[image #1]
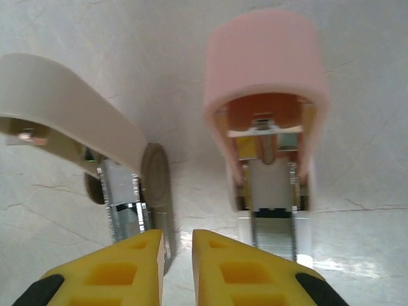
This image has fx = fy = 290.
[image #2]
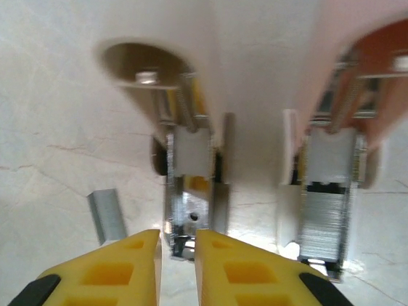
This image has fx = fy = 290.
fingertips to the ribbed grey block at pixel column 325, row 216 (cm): 5
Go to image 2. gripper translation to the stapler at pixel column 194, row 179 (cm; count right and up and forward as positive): [1, 1, 2]
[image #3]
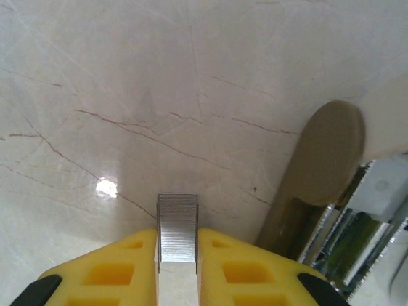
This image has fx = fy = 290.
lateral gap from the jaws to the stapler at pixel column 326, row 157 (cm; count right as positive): 3
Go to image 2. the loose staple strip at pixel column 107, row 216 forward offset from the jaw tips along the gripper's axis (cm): 4
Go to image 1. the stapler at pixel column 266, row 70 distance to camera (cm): 4
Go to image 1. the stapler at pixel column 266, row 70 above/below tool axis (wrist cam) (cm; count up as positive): 6
